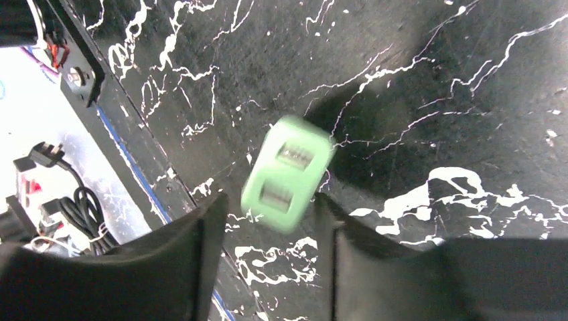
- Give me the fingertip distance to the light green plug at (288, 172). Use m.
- About 0.026 m.
